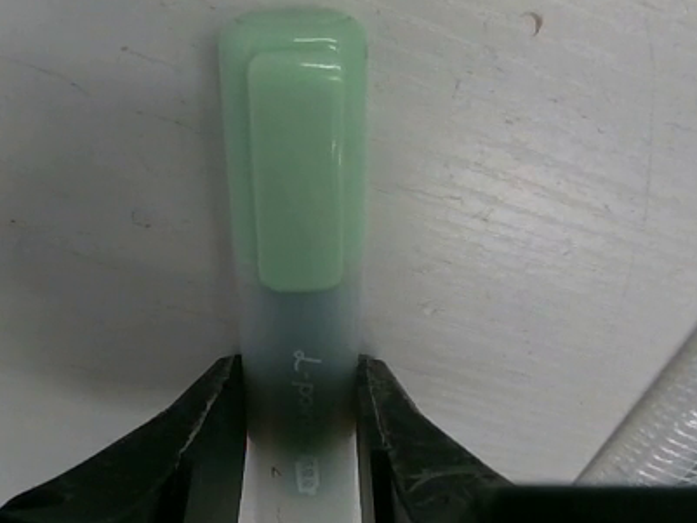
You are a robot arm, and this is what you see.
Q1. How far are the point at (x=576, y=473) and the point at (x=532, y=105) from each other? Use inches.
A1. around 3.6 inches

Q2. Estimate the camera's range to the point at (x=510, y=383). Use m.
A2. around 0.150 meters

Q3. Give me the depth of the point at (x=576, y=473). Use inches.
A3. around 6.4 inches

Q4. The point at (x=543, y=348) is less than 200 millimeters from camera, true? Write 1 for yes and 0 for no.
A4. 1

